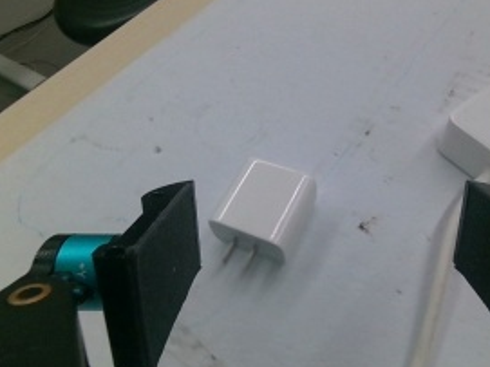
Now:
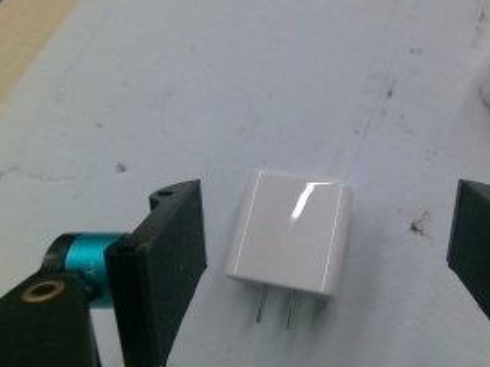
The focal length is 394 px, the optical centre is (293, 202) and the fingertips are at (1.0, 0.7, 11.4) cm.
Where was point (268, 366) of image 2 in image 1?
[224, 301]
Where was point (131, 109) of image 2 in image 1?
[176, 113]
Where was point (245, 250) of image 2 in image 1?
[230, 206]
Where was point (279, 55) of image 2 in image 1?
[293, 95]
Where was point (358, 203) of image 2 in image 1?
[323, 201]
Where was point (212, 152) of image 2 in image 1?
[226, 150]
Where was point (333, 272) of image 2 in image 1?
[285, 231]
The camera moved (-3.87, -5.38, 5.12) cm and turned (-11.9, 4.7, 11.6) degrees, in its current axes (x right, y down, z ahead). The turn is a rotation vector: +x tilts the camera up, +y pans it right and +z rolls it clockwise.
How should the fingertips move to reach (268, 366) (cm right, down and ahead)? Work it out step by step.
Match in image 1: (224, 301)
Lens distortion: small
Corrected for the turn = (224, 301) rotated by (11.9, -4.7, -11.6) degrees = (206, 233)
Disparity in y = 233 − 366 = -133 px
Pixels from centre = 233 − 202 = 31 px
Depth = (focal length × move down − pixels from centre × move ahead) ÷ disparity = (394 × (-5.38) − 31 × 5.12) ÷ (-133) = (-2119.72 − 158.72) ÷ (-133) = -2278.44 ÷ (-133) = 17.1 cm
Right of the camera = (x − centre x) × depth ÷ focal length = (268 − 293) × 17.1 ÷ 394 = -1.1 cm
Down from the camera = (y − centre y) × depth ÷ focal length = (366 − 202) × 17.1 ÷ 394 = 7.1 cm
Offset = (right, down, depth) − fingertips = (-1.1, 7.1, 17.1) − (1.0, 0.7, 11.4) = (-2.1, 6.4, 5.7) cm
Between the fingers? no
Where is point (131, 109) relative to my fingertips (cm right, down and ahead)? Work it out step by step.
Match in image 1: (176, 113)
Lens distortion: small
Corrected for the turn = (176, 113) rotated by (11.9, -4.7, -11.6) degrees = (105, 50)
Disparity in y = 50 − 109 = -59 px
Pixels from centre = 50 − 202 = -152 px
Depth = (focal length × move down − pixels from centre × move ahead) ÷ disparity = (394 × (-5.38) − (-152) × 5.12) ÷ (-59) = (-2119.72 − (-778.24)) ÷ (-59) = -1341.48 ÷ (-59) = 22.7 cm
Right of the camera = (x − centre x) × depth ÷ focal length = (131 − 293) × 22.7 ÷ 394 = -9.3 cm
Down from the camera = (y − centre y) × depth ÷ focal length = (109 − 202) × 22.7 ÷ 394 = -5.4 cm
Offset = (right, down, depth) − fingertips = (-9.3, -5.4, 22.7) − (1.0, 0.7, 11.4) = (-10.3, -6.1, 11.3) cm
Between the fingers? no
